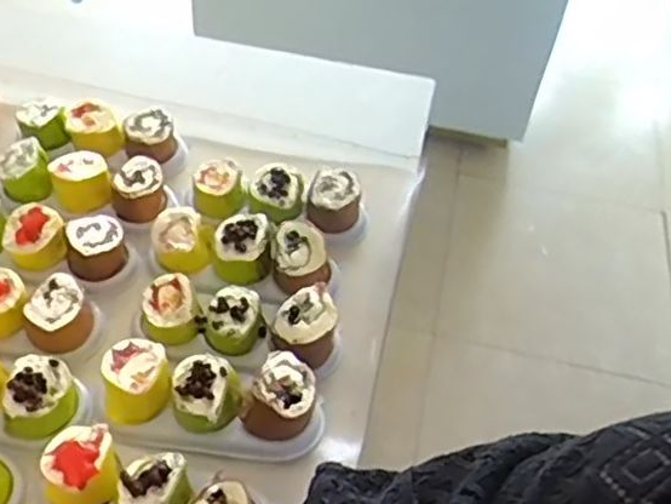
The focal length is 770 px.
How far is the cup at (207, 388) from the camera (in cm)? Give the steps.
Endpoints: (207, 353), (207, 433)
Actual span ≈ 7.2 cm
Span in pixels = 433 − 353 = 80 px
Depth = focal length × actual span / span in pixels = 770 × 7.2 / 80 = 69.3 cm
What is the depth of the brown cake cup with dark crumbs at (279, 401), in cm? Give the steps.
Endpoints: (278, 350), (278, 441)
Actual span ≈ 8.2 cm
Span in pixels = 441 − 350 = 91 px
Depth = focal length × actual span / span in pixels = 770 × 8.2 / 91 = 69.4 cm
